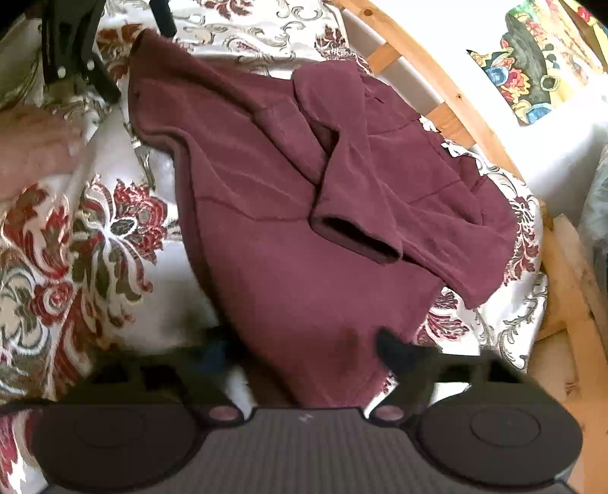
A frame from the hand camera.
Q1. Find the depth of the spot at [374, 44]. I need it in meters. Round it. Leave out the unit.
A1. 0.50

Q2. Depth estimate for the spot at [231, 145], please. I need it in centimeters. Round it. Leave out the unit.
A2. 21

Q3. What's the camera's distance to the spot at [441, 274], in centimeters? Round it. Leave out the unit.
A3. 27

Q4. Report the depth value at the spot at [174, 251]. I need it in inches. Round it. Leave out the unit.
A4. 5

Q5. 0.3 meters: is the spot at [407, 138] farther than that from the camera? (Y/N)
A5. Y

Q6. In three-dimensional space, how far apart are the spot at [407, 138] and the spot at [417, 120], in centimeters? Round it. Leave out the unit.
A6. 14

